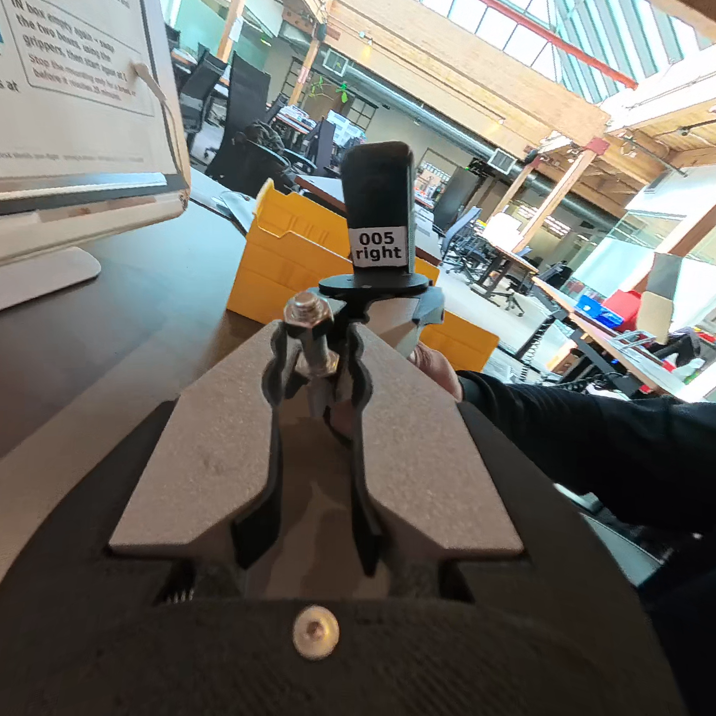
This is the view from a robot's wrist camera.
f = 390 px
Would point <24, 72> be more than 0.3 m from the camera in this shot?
no

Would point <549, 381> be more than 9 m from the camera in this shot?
no

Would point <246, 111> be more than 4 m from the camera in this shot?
no

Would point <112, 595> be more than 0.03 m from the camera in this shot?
yes

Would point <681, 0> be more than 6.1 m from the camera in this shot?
no

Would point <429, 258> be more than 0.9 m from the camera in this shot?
yes

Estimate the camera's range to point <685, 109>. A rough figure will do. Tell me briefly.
In this image, the depth of point <685, 109> is roughly 4.9 m.

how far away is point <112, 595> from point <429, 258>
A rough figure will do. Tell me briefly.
The straight-line distance between point <429, 258> and point <112, 595> is 1.7 m.

